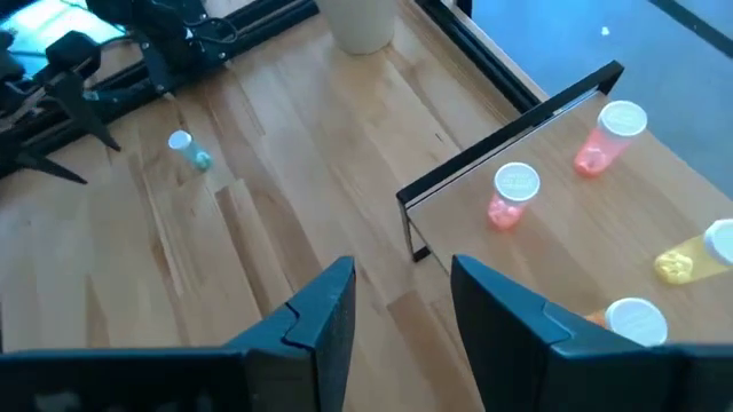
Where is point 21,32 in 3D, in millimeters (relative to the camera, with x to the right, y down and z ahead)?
(-652, -321, 680)

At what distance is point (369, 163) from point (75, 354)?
1.500 ft

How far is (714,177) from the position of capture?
1222 millimetres

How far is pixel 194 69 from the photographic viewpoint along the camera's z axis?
569 millimetres

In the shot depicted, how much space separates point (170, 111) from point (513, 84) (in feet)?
1.662

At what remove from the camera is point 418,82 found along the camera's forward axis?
523 millimetres

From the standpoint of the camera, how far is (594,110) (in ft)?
1.010

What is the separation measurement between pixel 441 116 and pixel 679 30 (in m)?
1.579

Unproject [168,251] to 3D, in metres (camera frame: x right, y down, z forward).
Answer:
(-0.266, 0.058, 0.478)

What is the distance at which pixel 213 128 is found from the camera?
0.546 meters

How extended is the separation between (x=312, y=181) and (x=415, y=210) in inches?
8.96

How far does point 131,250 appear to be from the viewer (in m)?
0.486

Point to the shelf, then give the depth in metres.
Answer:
[550, 235], 0.274 metres

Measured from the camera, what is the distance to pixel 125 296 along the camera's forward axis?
0.461m

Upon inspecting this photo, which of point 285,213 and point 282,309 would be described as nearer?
point 282,309

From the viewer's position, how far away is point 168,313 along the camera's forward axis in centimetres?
44.5

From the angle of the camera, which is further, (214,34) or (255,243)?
(214,34)

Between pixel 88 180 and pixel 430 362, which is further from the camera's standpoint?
pixel 88 180
